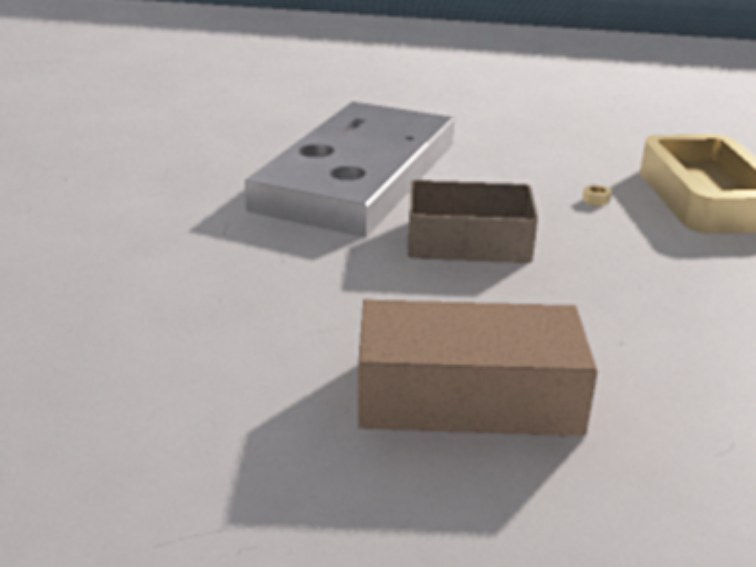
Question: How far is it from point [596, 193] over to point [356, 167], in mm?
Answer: 159 mm

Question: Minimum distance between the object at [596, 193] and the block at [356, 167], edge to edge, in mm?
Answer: 109 mm

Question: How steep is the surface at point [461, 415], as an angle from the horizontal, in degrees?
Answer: 90°

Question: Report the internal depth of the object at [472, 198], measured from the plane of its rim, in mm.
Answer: 27 mm

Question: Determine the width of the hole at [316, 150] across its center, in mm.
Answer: 25 mm

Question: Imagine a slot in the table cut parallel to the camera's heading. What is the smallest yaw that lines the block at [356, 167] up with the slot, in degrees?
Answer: 23°

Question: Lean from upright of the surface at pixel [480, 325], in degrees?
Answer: 90°

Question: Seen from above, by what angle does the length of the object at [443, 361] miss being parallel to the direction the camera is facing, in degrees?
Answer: 89°

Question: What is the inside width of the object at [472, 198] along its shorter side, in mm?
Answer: 48 mm

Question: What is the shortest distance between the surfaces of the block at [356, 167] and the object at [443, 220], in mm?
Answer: 16 mm

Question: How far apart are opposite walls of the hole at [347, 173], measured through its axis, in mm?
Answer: 24 mm

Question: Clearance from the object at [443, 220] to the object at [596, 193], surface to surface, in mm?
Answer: 55 mm

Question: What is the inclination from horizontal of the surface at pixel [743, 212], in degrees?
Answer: 90°

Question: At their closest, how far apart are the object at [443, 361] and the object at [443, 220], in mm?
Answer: 99 mm

